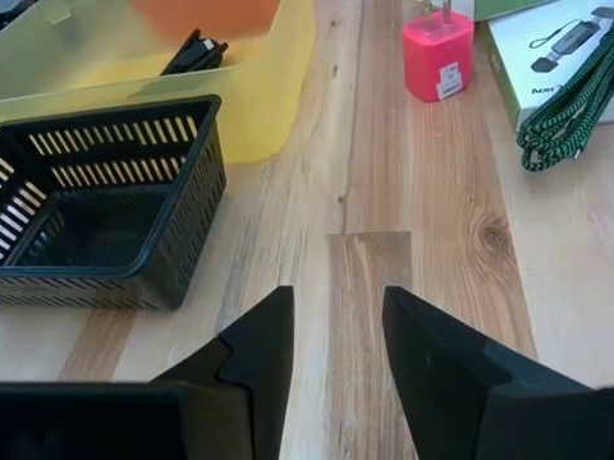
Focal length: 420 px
Along the gripper's own axes, the translucent yellow plastic bin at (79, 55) is offset from the fingertips by 0.228 metres to the left, 0.082 metres up and 0.336 metres forward.
The gripper-frame move from the fingertips to the small pink charger plug is 0.065 metres to the right, 0.081 metres up and 0.159 metres forward.
Only counting the approach direction, the black basket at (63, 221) is forward of the fingertip plane by 0.150 metres.
